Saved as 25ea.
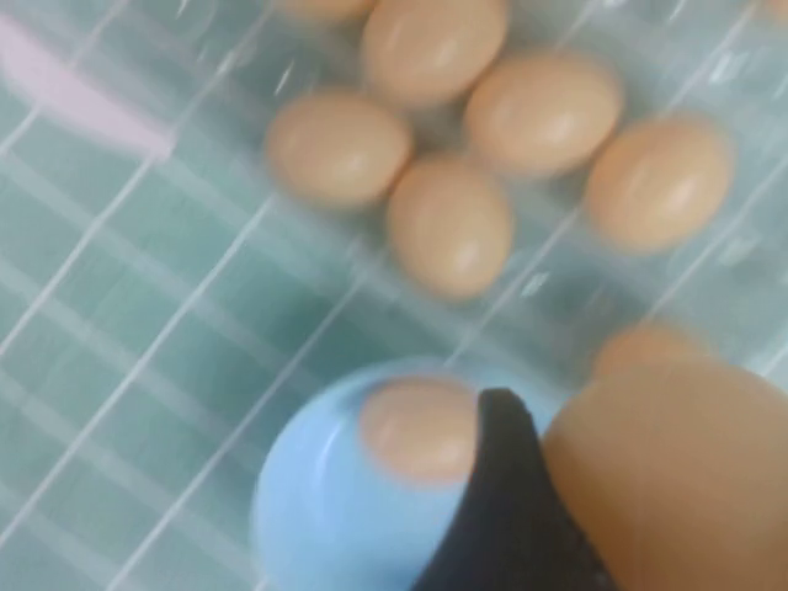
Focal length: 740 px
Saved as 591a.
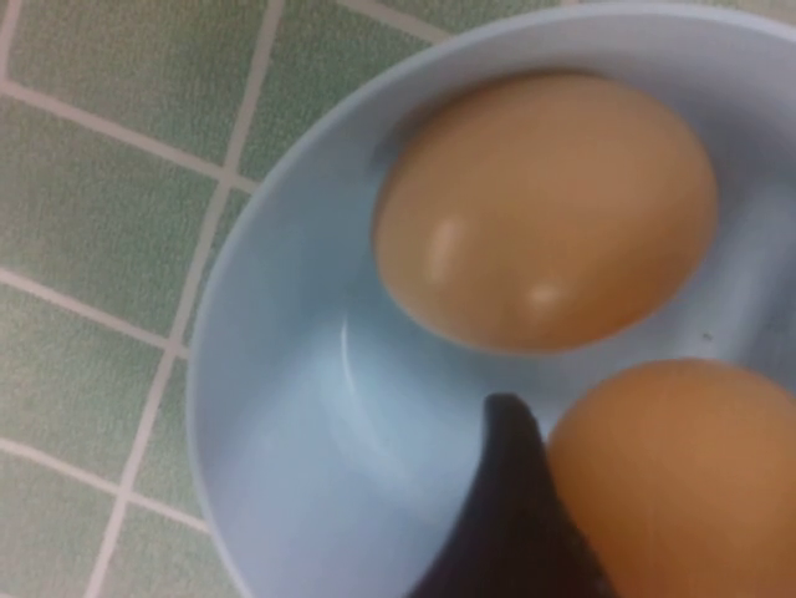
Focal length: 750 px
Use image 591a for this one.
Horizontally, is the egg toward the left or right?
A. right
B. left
A
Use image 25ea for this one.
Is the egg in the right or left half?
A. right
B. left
A
